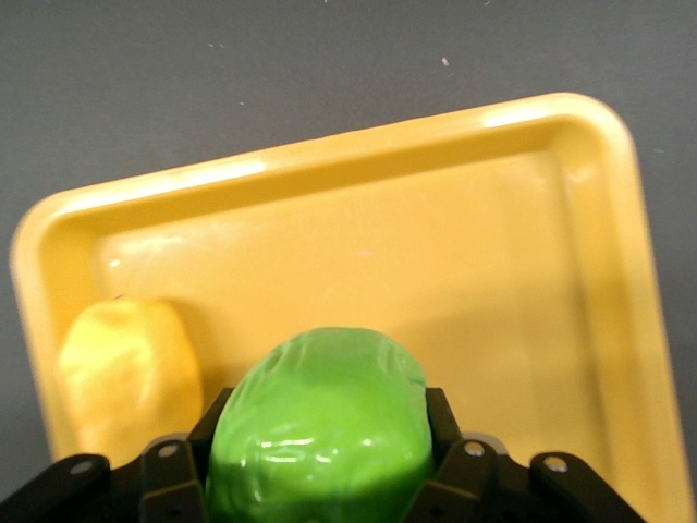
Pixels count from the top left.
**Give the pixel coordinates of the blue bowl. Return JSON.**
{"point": null}

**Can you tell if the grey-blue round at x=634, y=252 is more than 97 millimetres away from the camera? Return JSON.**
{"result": null}

